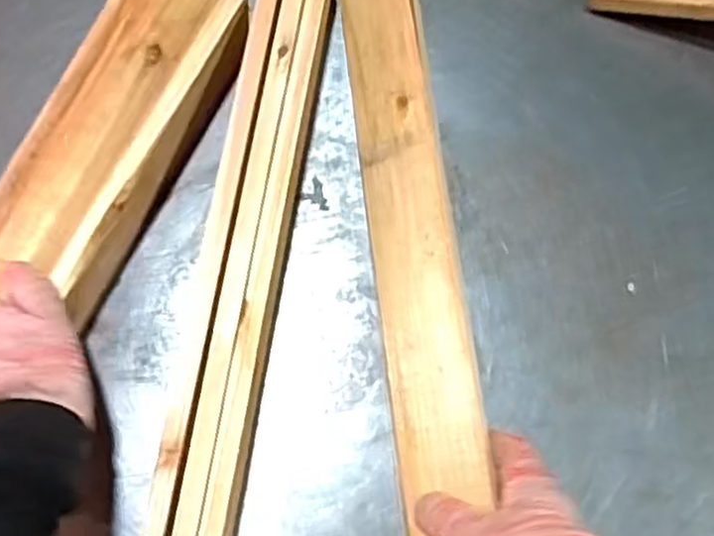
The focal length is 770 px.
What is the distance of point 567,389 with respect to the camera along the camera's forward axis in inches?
21.56

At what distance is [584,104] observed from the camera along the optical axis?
617 mm

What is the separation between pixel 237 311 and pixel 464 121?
24.2cm

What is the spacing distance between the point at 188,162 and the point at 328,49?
0.149 metres

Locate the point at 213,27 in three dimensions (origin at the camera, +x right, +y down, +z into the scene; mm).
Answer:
(-103, -173, 557)

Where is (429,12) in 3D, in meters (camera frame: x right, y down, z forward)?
(0.058, -0.204, 0.629)

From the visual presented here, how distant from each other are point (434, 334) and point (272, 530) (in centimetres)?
17.2

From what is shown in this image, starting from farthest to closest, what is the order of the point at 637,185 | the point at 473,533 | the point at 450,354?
the point at 637,185
the point at 450,354
the point at 473,533

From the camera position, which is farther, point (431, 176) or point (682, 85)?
point (682, 85)

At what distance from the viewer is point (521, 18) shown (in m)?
0.637

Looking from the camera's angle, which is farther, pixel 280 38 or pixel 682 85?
pixel 682 85

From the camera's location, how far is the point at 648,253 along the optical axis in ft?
1.910

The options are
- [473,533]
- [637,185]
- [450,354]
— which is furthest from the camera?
[637,185]

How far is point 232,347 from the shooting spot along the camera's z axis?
1.593 ft

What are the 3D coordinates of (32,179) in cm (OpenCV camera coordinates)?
(-23.5, -6.4, 55.0)

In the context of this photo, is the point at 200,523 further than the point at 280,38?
No

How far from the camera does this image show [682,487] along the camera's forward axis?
0.528m

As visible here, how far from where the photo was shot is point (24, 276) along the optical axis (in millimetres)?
475

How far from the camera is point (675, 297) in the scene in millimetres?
575

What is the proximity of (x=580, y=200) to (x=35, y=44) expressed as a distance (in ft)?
1.472

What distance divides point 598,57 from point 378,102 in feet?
0.626

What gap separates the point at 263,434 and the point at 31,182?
0.246m

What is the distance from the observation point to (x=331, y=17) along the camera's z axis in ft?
2.059
